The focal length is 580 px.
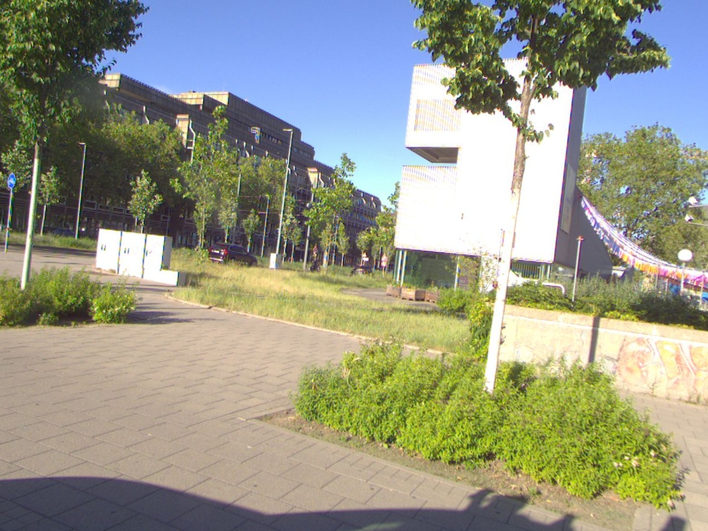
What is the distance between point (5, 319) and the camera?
7.42 m

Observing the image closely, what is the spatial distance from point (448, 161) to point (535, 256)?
9969 millimetres

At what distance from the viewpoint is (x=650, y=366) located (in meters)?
8.04

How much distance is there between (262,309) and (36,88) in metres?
5.40

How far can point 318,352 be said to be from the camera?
26.9ft

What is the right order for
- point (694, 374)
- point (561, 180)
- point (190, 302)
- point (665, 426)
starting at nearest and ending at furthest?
point (665, 426) → point (694, 374) → point (190, 302) → point (561, 180)

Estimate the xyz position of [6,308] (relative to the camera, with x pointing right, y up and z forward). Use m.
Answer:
(-4.46, -0.53, 7.35)

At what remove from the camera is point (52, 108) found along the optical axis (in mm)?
8670

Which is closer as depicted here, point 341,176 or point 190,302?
point 190,302

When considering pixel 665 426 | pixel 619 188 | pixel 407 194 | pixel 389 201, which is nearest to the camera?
pixel 665 426

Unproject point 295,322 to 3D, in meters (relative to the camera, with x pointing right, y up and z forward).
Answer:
(-1.12, -1.05, 11.05)

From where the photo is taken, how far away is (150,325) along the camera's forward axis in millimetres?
8870

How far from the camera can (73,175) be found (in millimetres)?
62696

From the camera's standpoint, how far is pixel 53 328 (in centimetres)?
771

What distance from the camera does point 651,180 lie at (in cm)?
6525

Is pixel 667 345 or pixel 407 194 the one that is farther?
pixel 407 194

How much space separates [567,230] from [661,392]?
2767 cm

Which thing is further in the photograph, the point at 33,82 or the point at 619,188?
the point at 619,188

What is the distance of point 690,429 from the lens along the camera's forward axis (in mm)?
6259

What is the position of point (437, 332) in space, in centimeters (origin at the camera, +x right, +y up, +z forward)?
(167, -131, 1179)

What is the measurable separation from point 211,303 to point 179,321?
2576mm

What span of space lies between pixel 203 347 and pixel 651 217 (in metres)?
68.2

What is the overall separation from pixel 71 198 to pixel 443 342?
6676cm
